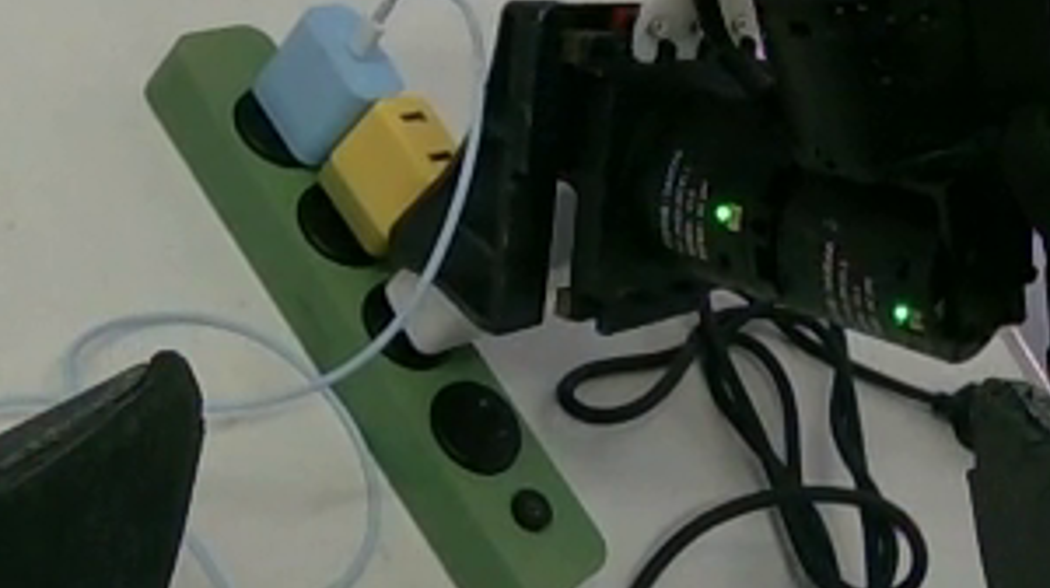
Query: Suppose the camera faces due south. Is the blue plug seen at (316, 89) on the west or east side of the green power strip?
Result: East.
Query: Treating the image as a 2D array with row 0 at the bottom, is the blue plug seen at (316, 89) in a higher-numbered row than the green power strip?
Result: Yes.
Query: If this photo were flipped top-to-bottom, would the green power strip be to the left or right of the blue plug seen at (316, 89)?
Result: Right.
